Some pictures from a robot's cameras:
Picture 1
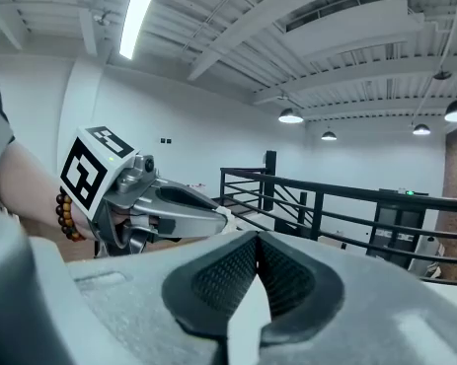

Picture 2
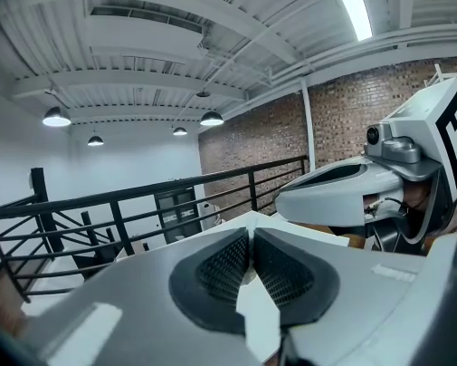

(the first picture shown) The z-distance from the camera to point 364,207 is 4.63 meters.
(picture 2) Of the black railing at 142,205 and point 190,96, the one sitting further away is the black railing at 142,205.
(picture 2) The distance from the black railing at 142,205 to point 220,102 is 5.65 meters.
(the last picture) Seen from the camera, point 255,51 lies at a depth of 1.80 meters.
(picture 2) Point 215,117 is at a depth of 2.82 meters.
